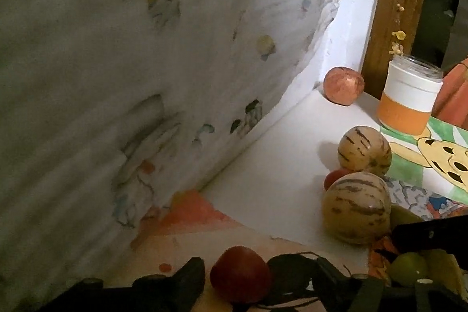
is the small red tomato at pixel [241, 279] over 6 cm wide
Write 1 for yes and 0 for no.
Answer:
0
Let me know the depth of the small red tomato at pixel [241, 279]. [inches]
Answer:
6 in
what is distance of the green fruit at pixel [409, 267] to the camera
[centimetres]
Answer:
17 cm
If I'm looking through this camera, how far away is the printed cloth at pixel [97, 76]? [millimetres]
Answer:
71 mm
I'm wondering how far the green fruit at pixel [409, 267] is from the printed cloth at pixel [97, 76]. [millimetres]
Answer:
191 mm
